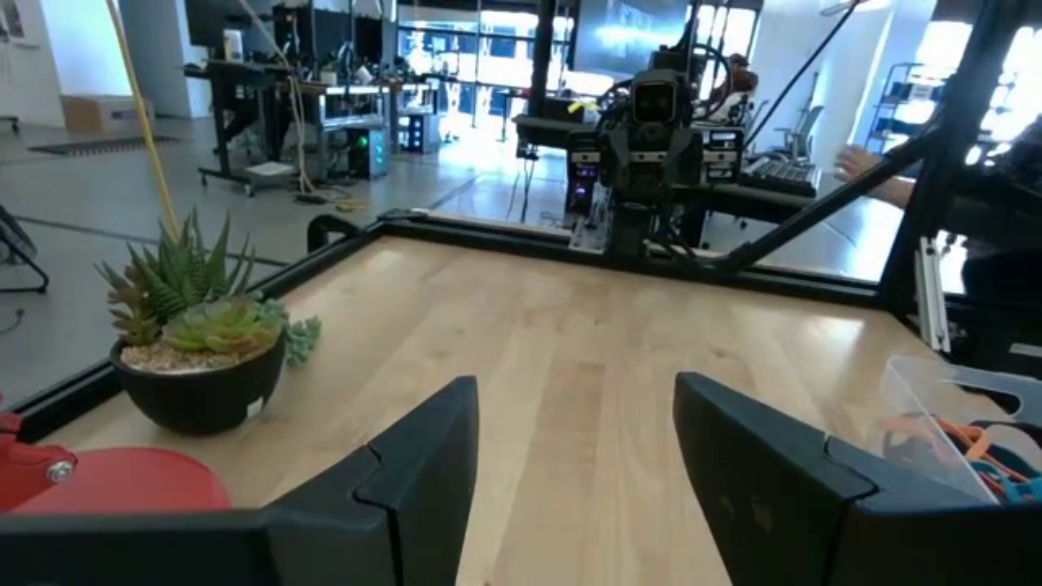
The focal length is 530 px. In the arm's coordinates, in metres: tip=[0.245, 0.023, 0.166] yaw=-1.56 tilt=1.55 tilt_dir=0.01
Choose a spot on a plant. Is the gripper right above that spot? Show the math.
Plant: at (222, 326)
Spot straight below the gripper: below the image
Error right in the image: about -0.191 m
Error up in the image: about 0.201 m
Image right, in the arm's axes = (cos(yaw), sin(yaw)) = (cos(-1.56), sin(-1.56)) = (0.011, -1.000)
Image up, in the arm's axes = (-sin(yaw), cos(yaw)) = (1.000, 0.011)
Move = error right * image right + error up * image up = -0.191 * (0.011, -1.000) + 0.201 * (1.000, 0.011) = (0.199, 0.193) m
Target = tip + move = (0.245, 0.023) + (0.199, 0.193) = (0.444, 0.216) m
Distance to move = sqrt(0.199^2 + 0.193^2) = 0.277 m
Lined up (within 0.02 m)? 0.277 >= 0.02, so no
